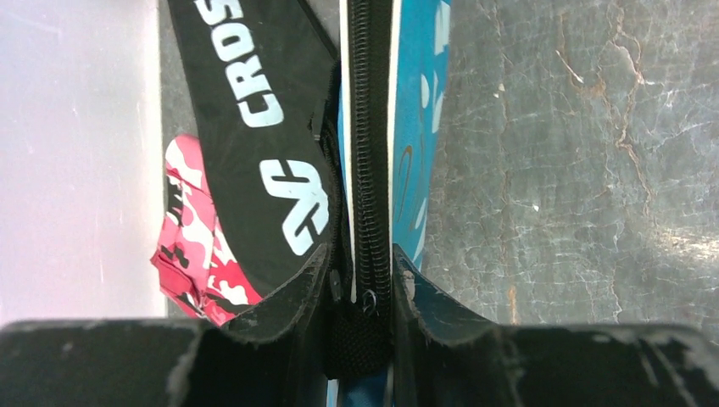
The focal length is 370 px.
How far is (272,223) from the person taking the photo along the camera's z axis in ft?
1.38

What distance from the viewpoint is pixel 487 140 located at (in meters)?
0.34

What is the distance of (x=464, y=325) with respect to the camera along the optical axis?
71 millimetres

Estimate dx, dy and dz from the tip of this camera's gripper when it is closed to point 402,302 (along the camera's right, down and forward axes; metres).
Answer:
(0.011, 0.006, -0.058)

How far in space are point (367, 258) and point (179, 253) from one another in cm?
48.7

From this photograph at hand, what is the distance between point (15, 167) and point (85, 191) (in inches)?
3.16

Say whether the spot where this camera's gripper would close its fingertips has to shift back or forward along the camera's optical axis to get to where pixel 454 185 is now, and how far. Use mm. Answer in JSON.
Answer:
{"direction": "forward", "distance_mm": 207}

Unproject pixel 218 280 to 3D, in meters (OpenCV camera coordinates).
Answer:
(-0.202, 0.104, 0.501)

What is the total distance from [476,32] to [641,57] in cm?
12.7

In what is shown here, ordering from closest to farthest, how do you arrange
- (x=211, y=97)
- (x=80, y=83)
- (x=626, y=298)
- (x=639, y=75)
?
(x=639, y=75)
(x=626, y=298)
(x=211, y=97)
(x=80, y=83)

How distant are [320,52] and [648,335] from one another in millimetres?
399

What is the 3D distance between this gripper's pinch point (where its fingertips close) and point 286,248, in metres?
0.28

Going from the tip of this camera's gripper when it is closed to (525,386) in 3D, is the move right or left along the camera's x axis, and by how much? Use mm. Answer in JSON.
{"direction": "right", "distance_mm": 16}

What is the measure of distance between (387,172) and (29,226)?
56.7 centimetres

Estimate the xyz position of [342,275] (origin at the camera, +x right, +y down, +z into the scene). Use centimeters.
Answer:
(-0.8, 2.4, 12.4)

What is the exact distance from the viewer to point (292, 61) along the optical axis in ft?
1.28

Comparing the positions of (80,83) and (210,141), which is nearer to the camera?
(210,141)

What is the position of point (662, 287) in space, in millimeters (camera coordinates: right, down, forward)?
(237, 66, 289)

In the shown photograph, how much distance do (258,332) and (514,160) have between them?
308 millimetres

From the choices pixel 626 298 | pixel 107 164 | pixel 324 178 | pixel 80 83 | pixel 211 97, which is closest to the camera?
pixel 626 298

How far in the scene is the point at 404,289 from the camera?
0.10 meters

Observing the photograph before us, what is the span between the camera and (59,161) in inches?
19.08

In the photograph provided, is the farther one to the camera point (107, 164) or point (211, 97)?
point (107, 164)

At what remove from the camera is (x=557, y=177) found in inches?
12.30

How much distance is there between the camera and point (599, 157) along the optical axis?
0.29 metres

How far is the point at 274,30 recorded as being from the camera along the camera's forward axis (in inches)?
15.67
